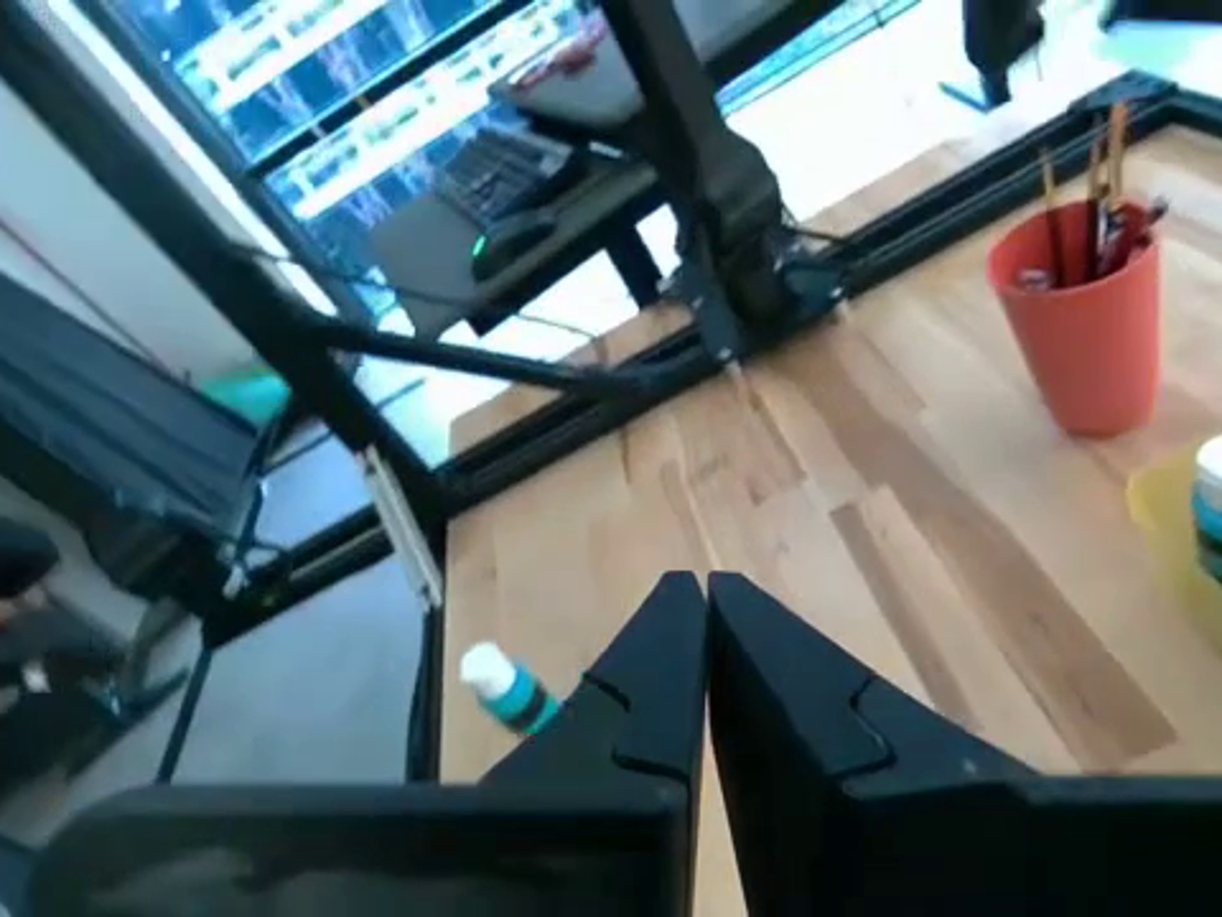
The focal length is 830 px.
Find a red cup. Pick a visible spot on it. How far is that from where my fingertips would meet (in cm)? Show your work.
Where the fingertips would meet: at (716, 599), depth: about 10.9 cm
Red cup: at (1085, 327), depth: about 43.0 cm
Forward = object depth - fingertip depth = 43.0 - 10.9 = 32.1 cm
Right of the fingertips: about 22.5 cm
Down from the fingertips: about -8.7 cm
Straight-line distance = sqrt(forward^2 + right^2 + down^2) = sqrt(32.1^2 + 22.5^2 + (-8.7)^2) = 40.2 cm
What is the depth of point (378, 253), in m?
1.335
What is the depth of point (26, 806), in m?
2.461
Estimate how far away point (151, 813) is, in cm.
3.4
